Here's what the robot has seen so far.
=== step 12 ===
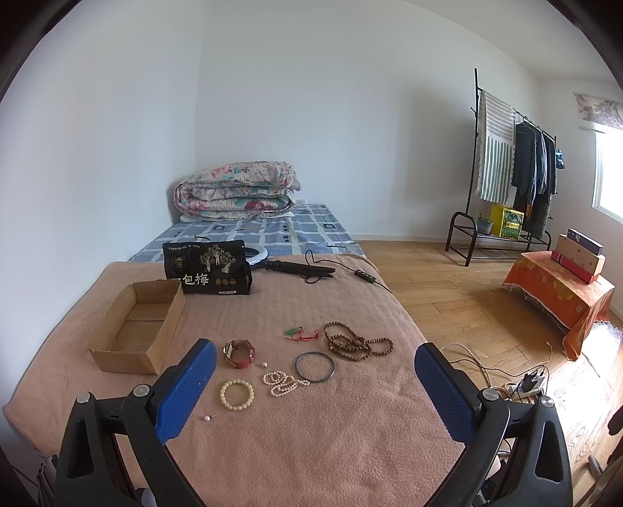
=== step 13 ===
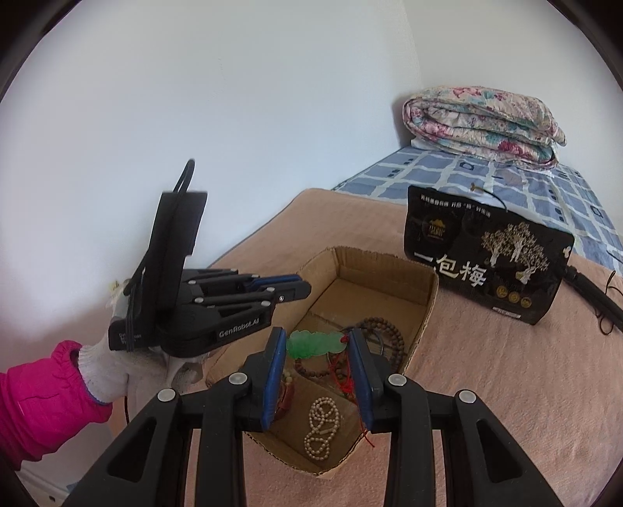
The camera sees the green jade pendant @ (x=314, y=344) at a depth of 13.2 cm.
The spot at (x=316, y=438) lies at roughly 20.4 cm from the camera.
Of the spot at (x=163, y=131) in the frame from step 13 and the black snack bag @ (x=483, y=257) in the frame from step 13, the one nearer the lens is the black snack bag @ (x=483, y=257) in the frame from step 13.
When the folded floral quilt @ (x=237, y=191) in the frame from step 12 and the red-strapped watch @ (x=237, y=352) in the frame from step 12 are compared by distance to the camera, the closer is the red-strapped watch.
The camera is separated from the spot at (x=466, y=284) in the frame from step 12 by 137.4 cm.
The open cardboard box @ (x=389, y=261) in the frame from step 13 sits 30.9 cm from the camera.
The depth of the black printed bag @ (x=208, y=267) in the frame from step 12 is 57.8 cm.
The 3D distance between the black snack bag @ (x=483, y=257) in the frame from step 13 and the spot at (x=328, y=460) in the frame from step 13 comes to 29.6 cm.
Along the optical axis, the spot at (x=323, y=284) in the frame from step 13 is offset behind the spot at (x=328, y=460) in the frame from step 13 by 18.2 cm.
